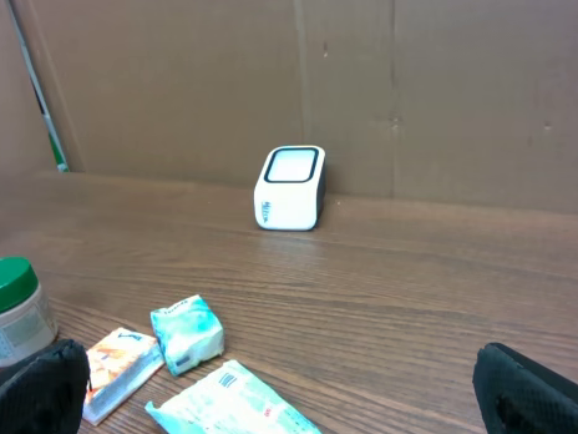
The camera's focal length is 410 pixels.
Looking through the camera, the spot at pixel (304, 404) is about 30.6 centimetres away.
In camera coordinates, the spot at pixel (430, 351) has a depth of 34.3 centimetres.
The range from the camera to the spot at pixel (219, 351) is 35.5 centimetres.
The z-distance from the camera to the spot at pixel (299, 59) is 61.6 centimetres.
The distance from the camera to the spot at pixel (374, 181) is 64.5 centimetres.
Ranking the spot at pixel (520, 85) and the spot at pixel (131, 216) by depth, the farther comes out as the spot at pixel (131, 216).
